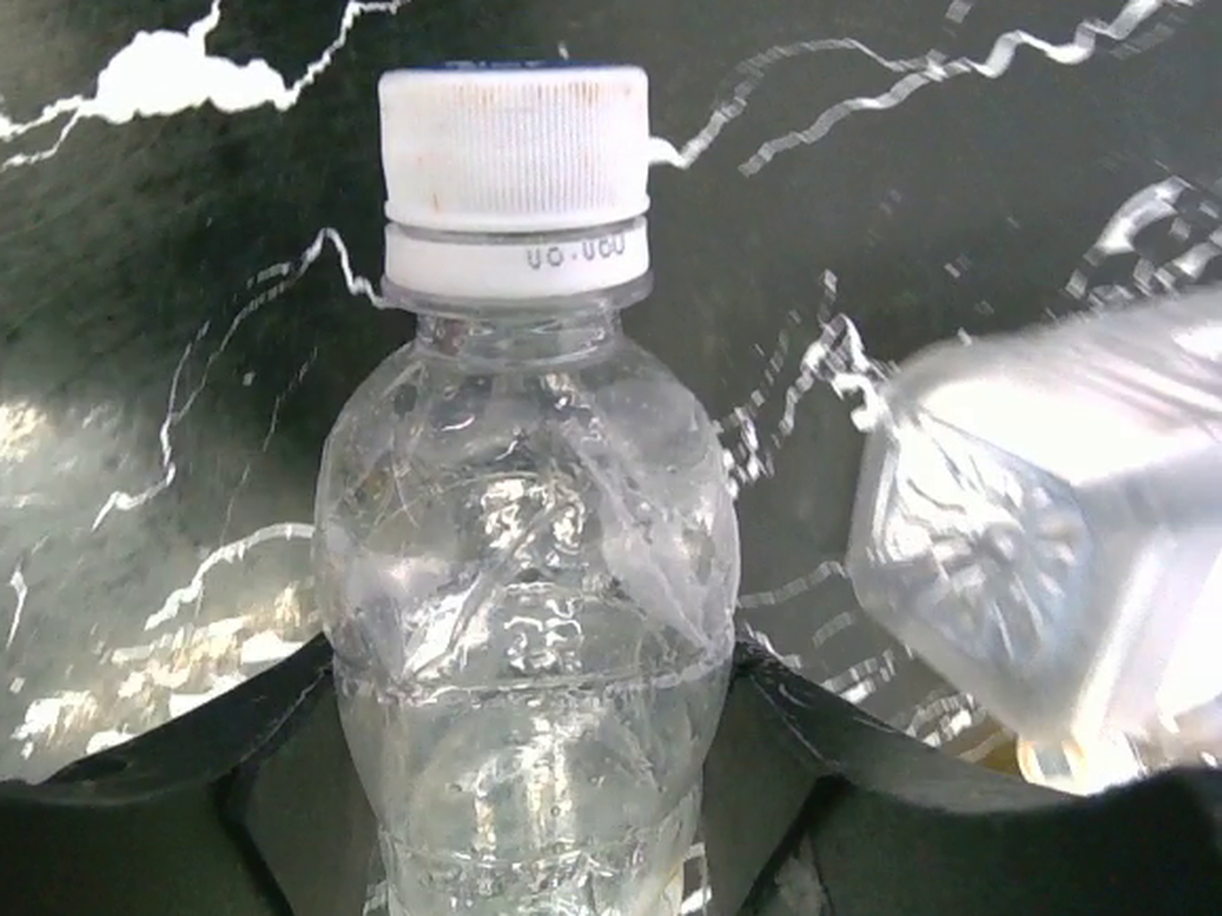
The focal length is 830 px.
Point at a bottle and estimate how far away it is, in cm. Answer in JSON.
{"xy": [526, 541], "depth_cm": 9.1}
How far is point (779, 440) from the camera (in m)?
0.207
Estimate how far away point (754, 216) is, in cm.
17.3
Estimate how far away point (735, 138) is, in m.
0.162
